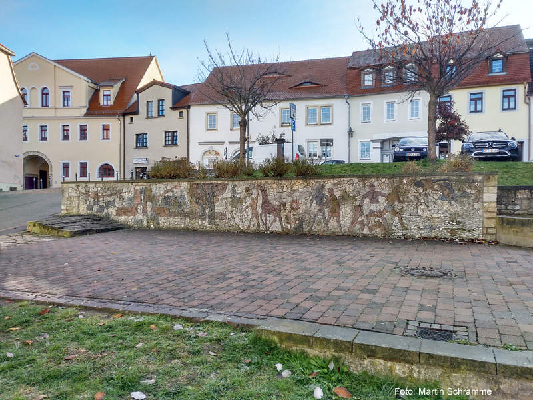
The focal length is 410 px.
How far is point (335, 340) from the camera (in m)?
3.168
